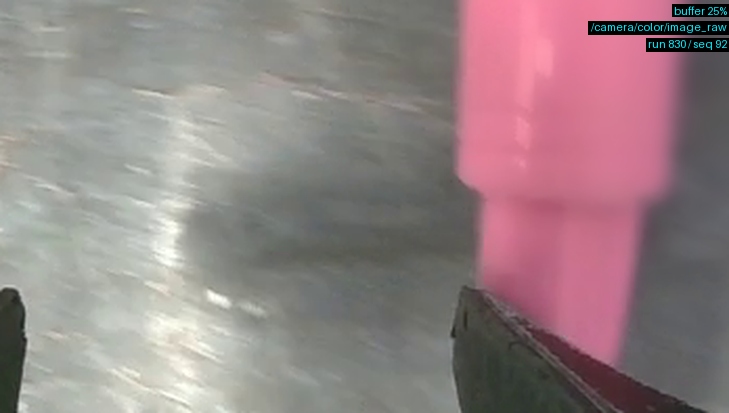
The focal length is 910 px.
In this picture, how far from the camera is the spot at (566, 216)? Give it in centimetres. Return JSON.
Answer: {"result_cm": 15.5}
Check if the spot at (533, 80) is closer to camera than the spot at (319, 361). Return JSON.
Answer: {"result": true}
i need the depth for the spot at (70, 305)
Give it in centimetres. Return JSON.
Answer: {"result_cm": 18.8}
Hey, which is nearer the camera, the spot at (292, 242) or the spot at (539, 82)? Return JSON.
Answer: {"result": "spot at (539, 82)"}
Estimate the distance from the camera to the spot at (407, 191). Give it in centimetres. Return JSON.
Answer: {"result_cm": 17.1}
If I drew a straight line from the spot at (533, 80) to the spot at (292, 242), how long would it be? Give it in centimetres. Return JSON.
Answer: {"result_cm": 5.6}
